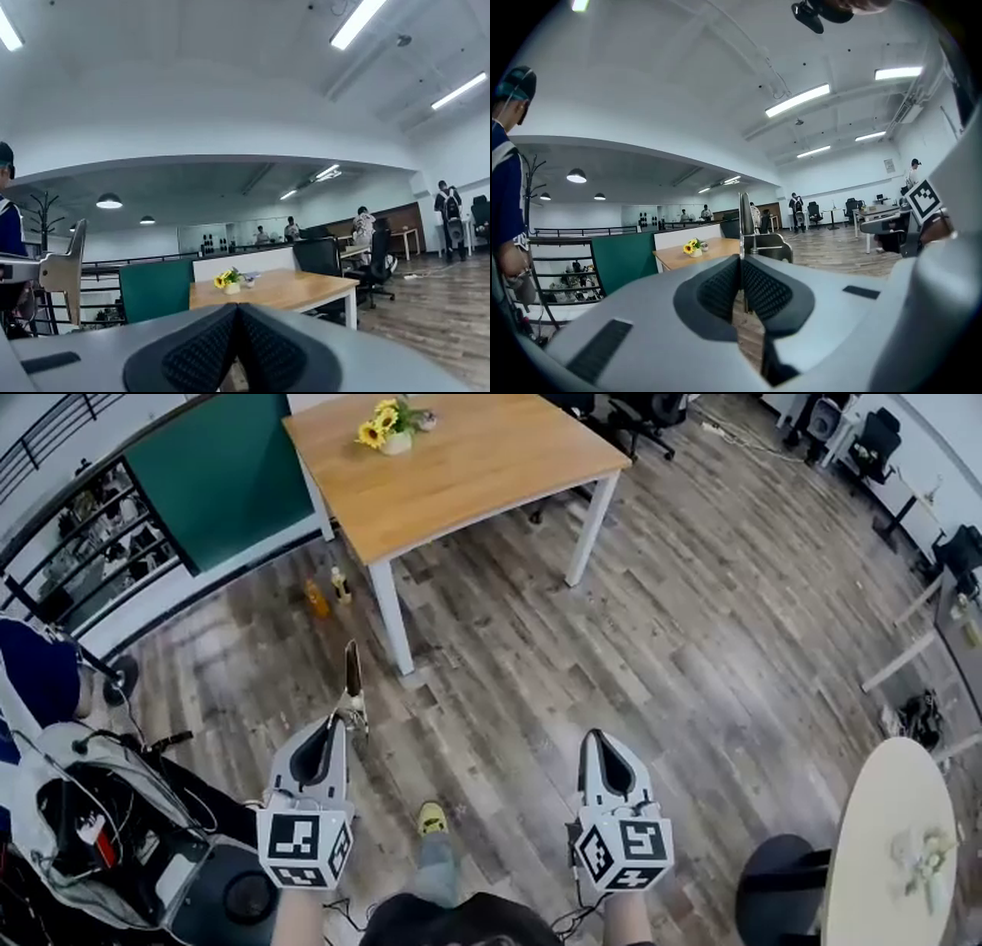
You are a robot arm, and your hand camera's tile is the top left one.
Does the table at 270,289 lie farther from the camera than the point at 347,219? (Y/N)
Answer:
N
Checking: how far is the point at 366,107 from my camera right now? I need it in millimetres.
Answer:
3269 millimetres
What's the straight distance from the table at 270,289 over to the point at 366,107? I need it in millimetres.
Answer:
4116 millimetres
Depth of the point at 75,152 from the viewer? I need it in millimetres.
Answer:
1632 millimetres
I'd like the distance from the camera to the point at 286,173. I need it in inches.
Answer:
248.6 inches
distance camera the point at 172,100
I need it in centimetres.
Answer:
215.3 centimetres
